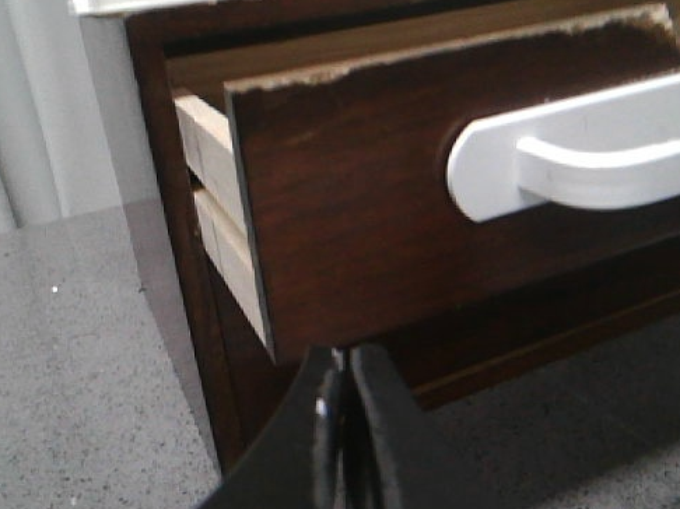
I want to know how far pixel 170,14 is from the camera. That's 9.4 in.
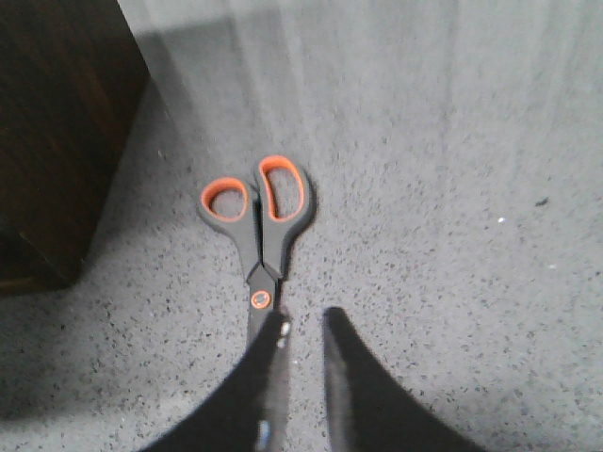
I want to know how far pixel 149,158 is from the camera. That's 14.5 in.
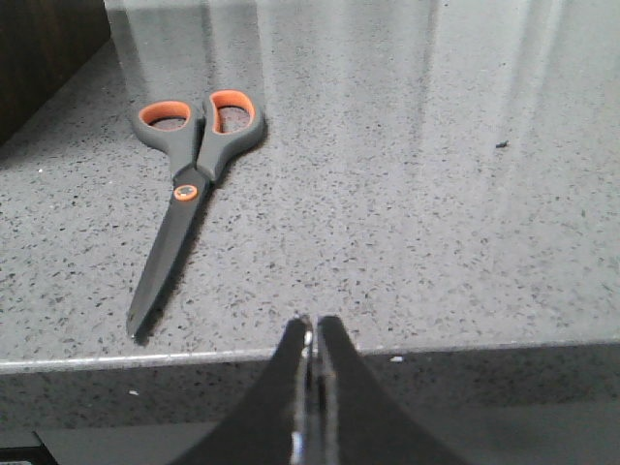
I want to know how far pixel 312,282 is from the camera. That's 7.4 in.
